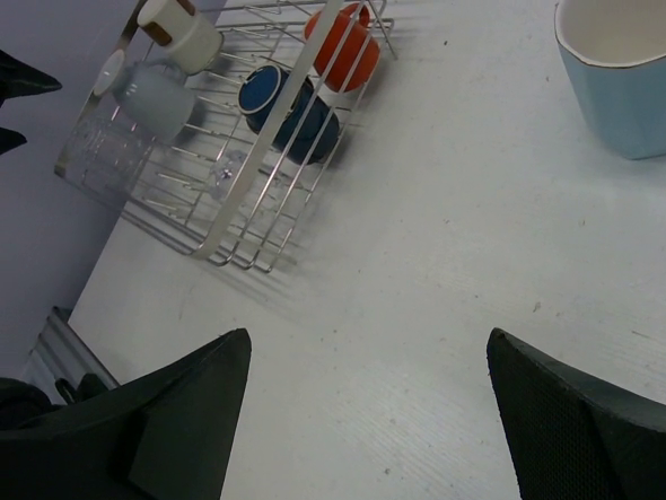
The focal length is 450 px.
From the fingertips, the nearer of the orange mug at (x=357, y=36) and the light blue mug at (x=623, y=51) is the light blue mug.
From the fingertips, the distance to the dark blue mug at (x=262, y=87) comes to 0.299 meters.
